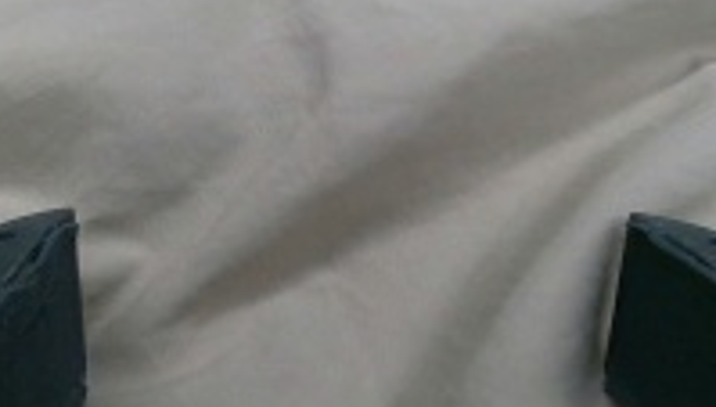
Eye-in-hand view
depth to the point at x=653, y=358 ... 96 mm
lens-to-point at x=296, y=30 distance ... 120 mm
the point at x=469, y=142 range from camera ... 121 mm
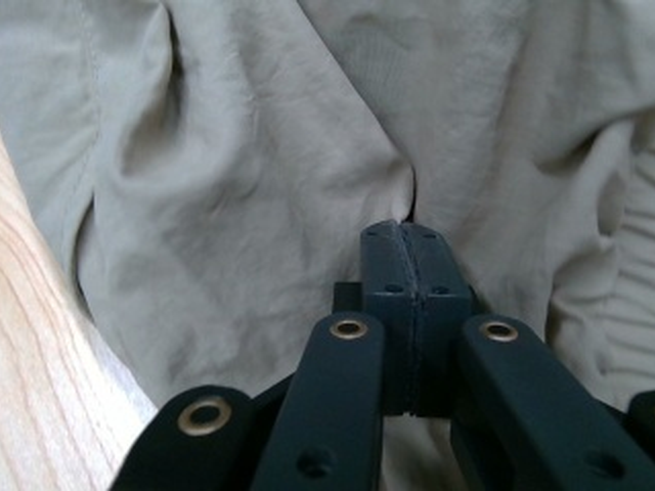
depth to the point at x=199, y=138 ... 127 mm
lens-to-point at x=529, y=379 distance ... 60 mm
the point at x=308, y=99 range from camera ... 126 mm
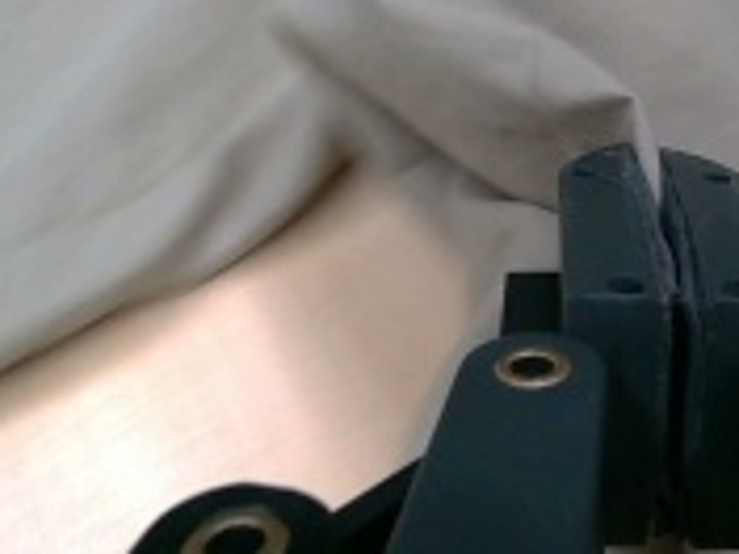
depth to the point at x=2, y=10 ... 208 mm
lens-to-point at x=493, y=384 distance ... 74 mm
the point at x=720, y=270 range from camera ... 82 mm
